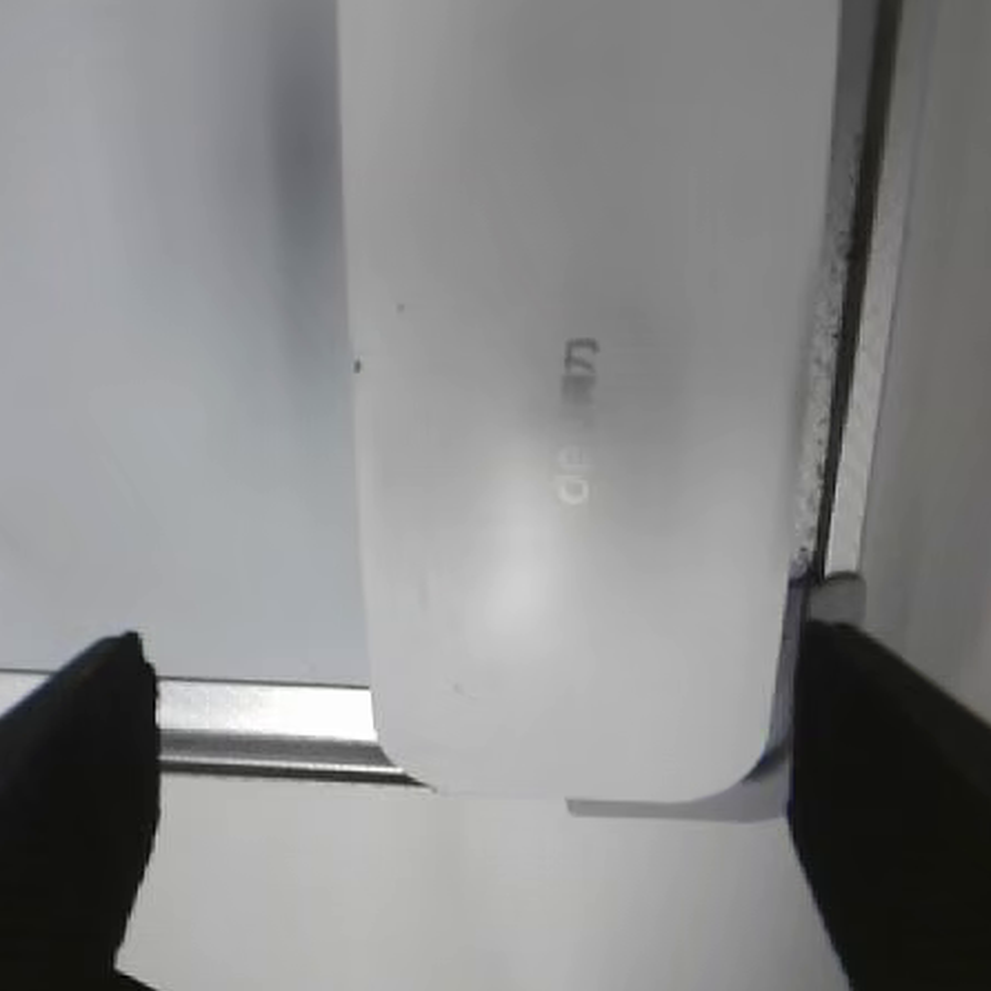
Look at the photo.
- fingertip move to the eraser at x=576, y=381 (L/R, U/D, F/B): Right 2 cm; up 2 cm; forward 6 cm
